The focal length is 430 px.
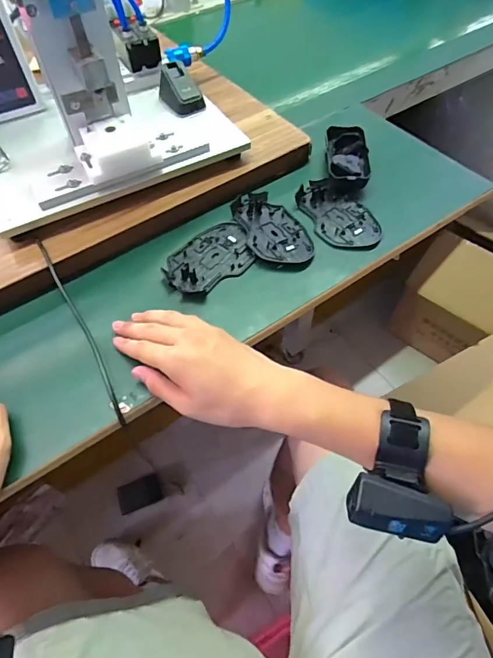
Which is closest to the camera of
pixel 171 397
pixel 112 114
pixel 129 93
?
pixel 171 397

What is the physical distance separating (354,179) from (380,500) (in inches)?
14.46

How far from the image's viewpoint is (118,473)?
1086mm

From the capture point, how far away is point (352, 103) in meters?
0.65

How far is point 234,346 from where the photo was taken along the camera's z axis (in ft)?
1.23

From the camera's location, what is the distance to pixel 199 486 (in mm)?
1062

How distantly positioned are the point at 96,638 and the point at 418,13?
5.104ft

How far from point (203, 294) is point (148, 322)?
0.08m

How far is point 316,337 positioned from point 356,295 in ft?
0.57

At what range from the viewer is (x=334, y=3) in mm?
1134

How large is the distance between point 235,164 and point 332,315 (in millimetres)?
820

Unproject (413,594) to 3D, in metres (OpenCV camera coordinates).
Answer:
(0.164, 0.260, 0.421)

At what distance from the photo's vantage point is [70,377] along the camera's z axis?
0.42 m

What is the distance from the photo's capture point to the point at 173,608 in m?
0.51

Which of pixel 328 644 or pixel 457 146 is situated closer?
pixel 328 644

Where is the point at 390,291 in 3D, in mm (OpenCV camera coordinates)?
(410, -105, 1220)

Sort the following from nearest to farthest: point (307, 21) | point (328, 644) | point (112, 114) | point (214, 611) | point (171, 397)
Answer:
point (171, 397), point (328, 644), point (112, 114), point (214, 611), point (307, 21)

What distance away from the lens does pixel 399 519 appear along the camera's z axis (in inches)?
12.01

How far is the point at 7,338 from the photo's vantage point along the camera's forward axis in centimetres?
44.1

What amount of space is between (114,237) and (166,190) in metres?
0.09

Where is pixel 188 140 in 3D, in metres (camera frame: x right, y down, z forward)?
(-0.069, -0.223, 0.508)

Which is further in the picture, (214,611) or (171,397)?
(214,611)

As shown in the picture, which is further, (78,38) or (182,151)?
(182,151)
